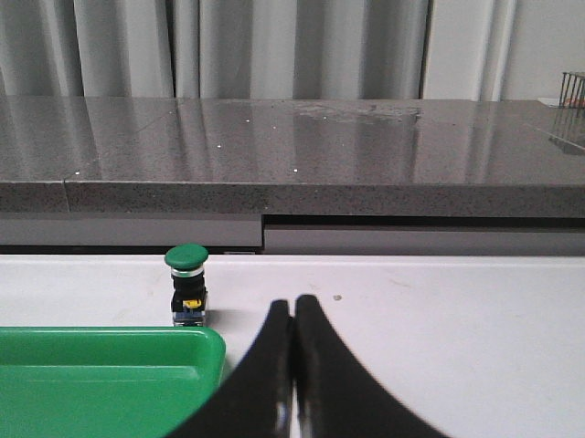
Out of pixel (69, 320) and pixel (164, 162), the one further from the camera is pixel (164, 162).
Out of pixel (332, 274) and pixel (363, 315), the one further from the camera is pixel (332, 274).
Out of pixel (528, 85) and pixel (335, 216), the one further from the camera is pixel (528, 85).
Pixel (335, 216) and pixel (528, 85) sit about 77 cm from each other.
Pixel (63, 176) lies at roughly 54 cm from the camera.
